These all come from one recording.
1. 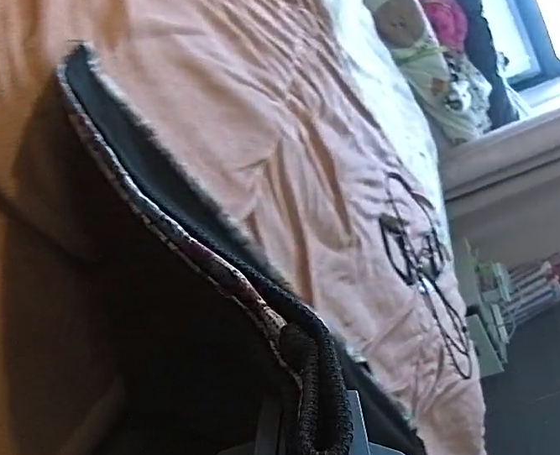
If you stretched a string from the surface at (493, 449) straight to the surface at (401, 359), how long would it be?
132.4 centimetres

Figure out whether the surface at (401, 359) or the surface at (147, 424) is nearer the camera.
the surface at (147, 424)

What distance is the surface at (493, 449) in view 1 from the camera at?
166.0 centimetres

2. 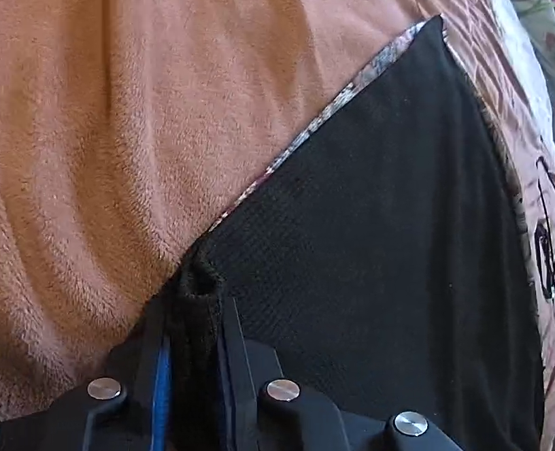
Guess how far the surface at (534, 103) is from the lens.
81.6 centimetres

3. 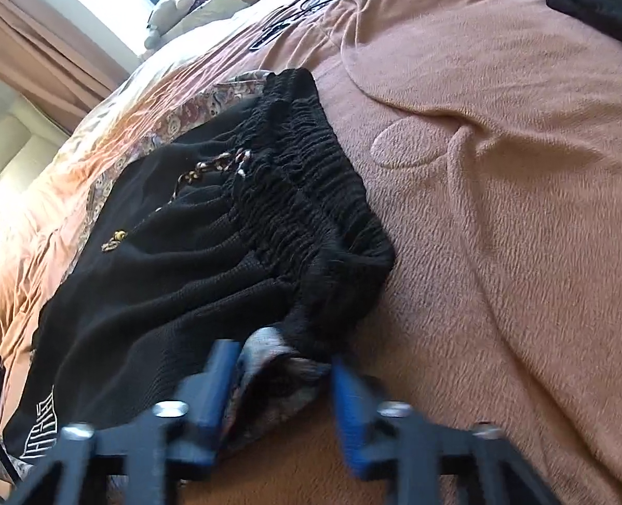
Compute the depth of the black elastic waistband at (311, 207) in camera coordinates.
15.2 centimetres

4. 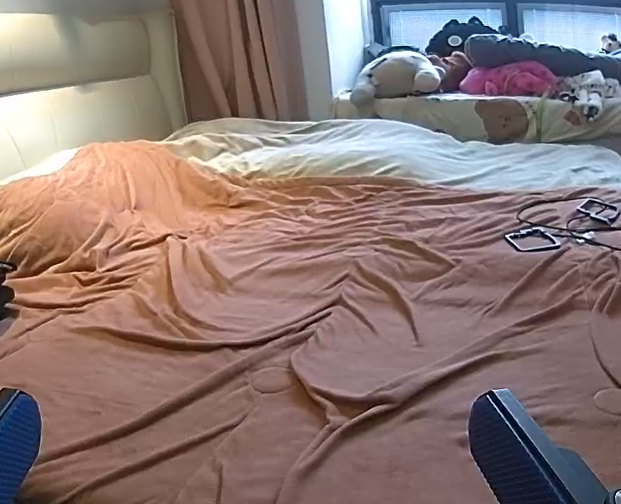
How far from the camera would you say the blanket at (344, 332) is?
63.1 centimetres

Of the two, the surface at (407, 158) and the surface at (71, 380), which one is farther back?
the surface at (407, 158)

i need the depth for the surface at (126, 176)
124.0 centimetres

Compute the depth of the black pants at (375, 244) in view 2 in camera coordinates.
18.1 centimetres

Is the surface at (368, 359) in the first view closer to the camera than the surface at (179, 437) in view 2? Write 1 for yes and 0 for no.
0

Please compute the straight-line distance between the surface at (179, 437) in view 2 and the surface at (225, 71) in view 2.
11.5 centimetres

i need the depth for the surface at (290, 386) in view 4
52.1 centimetres

